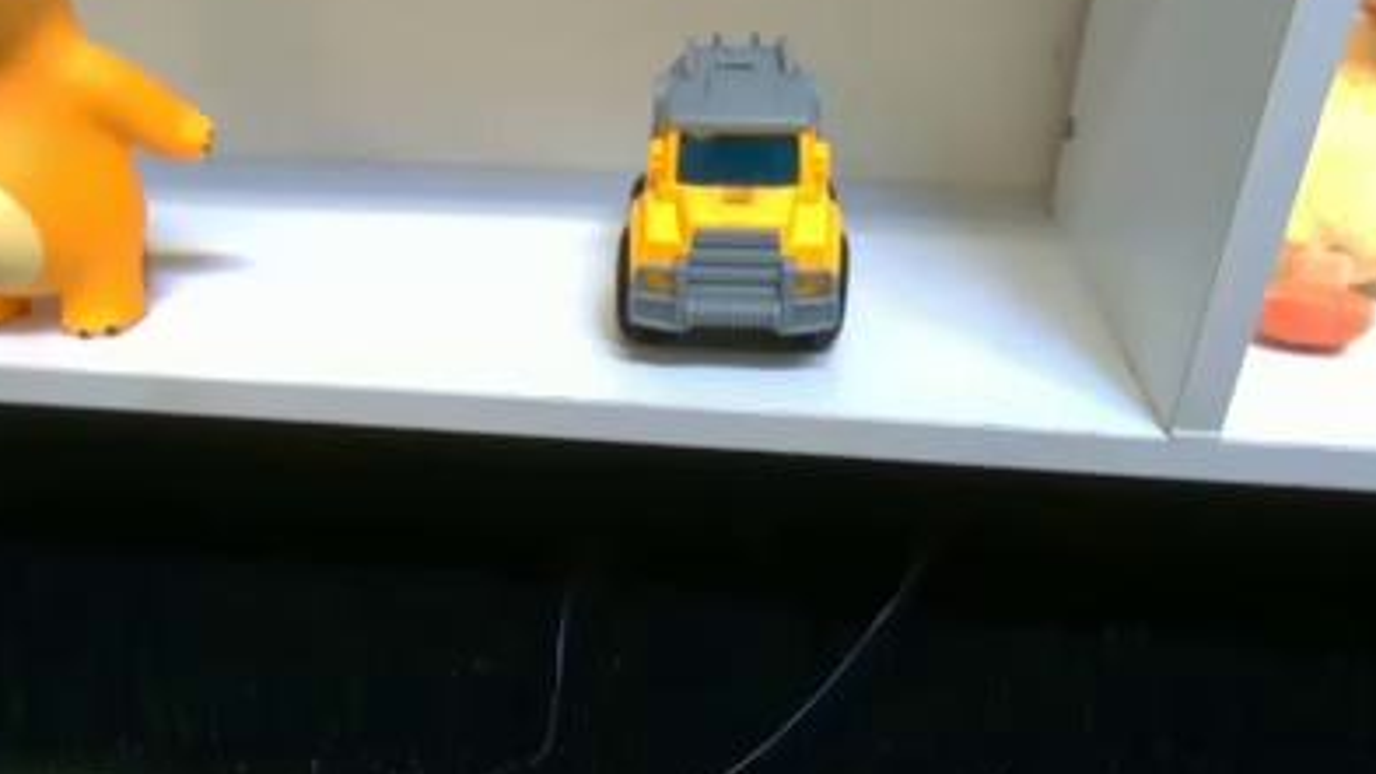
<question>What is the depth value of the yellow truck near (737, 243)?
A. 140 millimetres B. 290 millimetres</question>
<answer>B</answer>
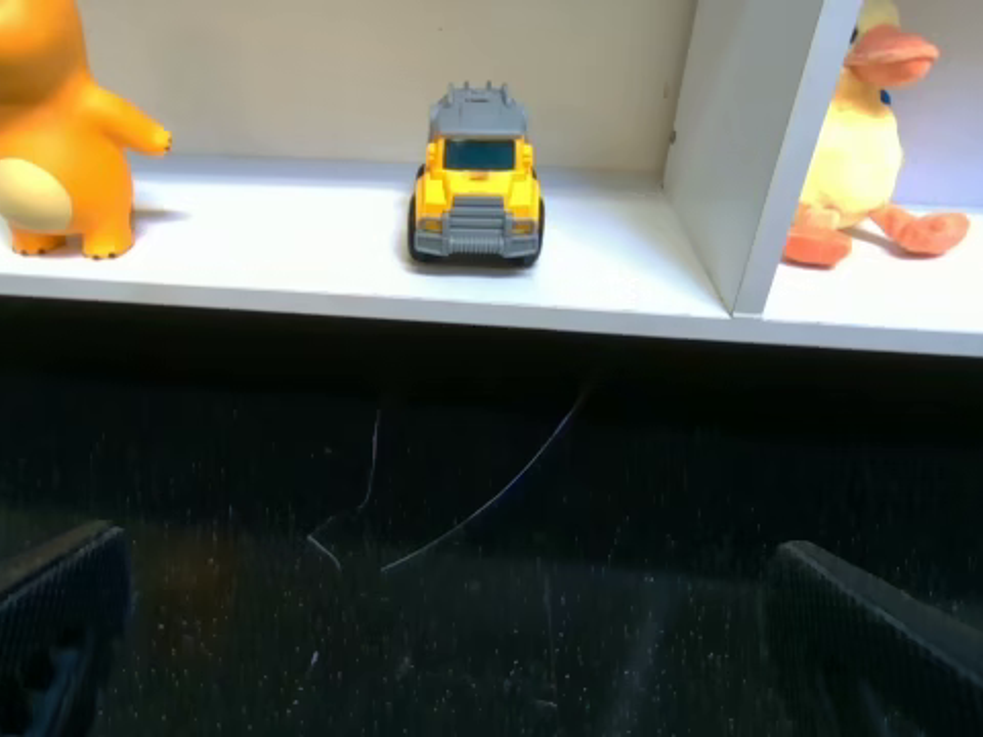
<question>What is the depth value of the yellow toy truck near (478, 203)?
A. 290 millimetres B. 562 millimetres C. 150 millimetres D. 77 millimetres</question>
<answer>A</answer>
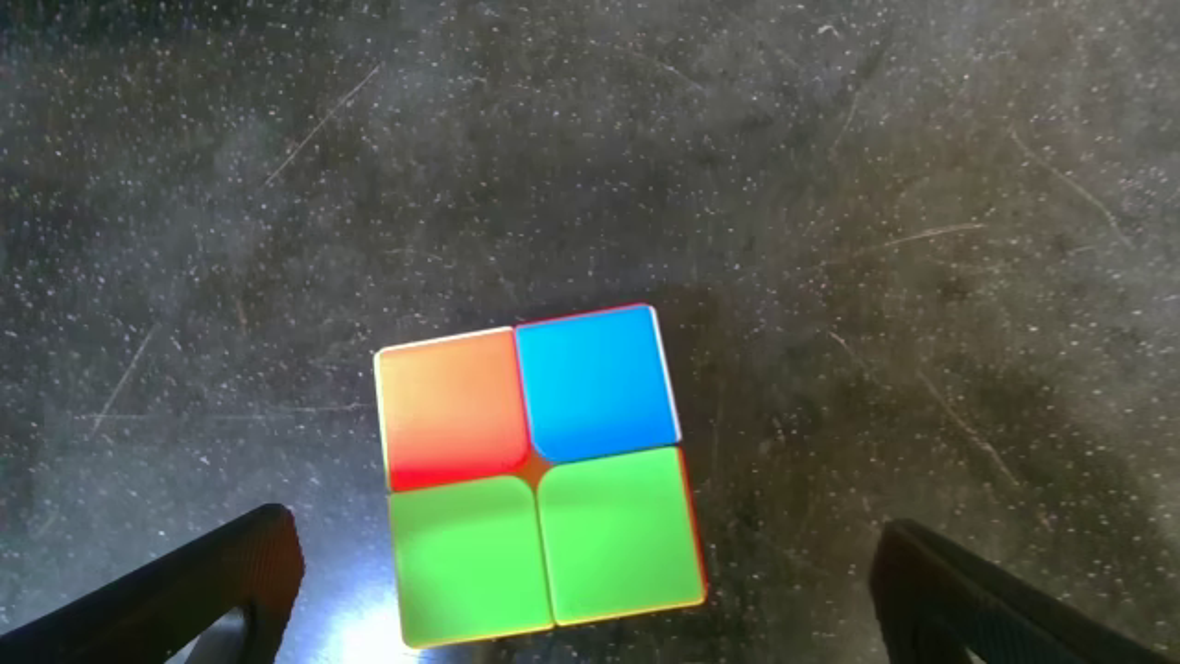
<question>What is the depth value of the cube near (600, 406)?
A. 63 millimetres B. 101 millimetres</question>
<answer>B</answer>
